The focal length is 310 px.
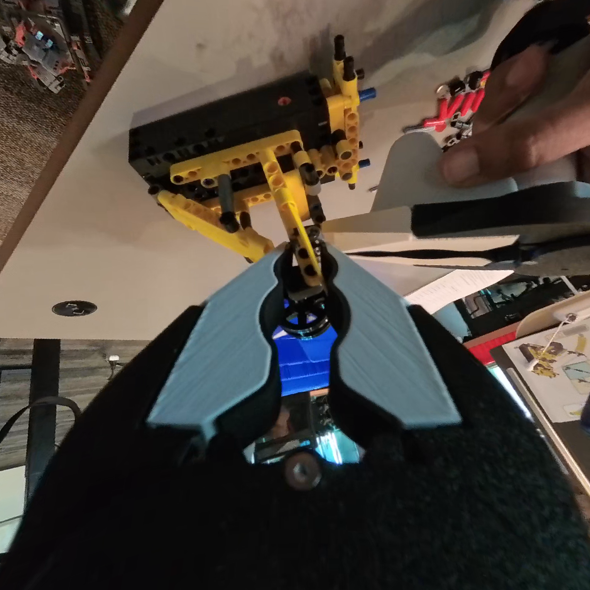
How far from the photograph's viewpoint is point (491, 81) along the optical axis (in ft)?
0.44

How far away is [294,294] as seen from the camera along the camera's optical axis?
0.14 m

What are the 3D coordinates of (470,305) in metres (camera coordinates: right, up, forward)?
(2.139, -0.111, 3.690)

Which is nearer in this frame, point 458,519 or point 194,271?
point 458,519

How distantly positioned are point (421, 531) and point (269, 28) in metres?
0.19

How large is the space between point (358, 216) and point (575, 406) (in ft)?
1.56

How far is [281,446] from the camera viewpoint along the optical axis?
6.716 feet

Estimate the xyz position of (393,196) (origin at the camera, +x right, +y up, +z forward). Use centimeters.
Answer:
(4.8, 4.9, 14.8)

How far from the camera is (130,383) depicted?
75 mm

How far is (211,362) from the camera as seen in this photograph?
0.08 m

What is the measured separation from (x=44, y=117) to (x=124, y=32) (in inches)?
37.26

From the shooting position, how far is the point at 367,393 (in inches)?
2.75

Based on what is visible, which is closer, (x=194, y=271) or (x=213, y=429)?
(x=213, y=429)

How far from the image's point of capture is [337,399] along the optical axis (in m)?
0.08

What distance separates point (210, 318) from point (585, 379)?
515 millimetres

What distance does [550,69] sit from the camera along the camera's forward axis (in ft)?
0.39

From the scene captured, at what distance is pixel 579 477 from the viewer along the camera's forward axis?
437mm

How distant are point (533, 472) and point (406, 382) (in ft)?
0.09

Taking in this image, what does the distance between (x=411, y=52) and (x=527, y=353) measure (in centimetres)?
43.2

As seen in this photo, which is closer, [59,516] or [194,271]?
[59,516]

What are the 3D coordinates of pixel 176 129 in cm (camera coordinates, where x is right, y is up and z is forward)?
(-6.2, 8.7, 16.0)
